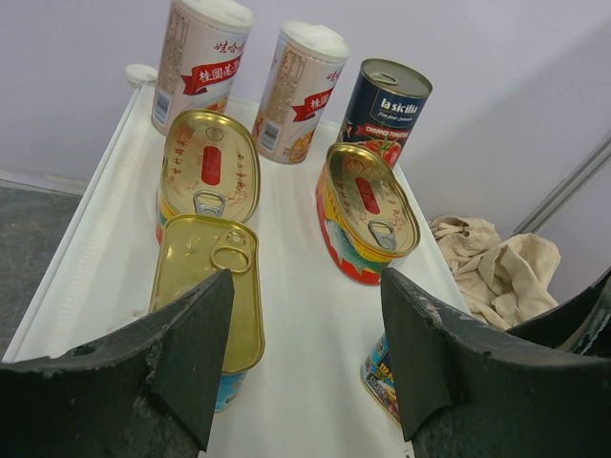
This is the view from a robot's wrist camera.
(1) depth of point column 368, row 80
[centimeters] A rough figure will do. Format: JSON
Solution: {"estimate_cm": 35}
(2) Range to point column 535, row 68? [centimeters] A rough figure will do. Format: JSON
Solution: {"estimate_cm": 62}
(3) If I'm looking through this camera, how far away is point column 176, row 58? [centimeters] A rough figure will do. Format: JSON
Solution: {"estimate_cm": 30}
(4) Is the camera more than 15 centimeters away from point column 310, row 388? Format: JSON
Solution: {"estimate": true}
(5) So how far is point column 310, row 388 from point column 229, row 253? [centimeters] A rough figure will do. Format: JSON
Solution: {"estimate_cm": 9}
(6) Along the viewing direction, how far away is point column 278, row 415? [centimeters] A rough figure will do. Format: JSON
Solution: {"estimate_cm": 20}
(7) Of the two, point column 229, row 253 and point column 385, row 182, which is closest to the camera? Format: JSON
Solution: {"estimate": "point column 229, row 253"}
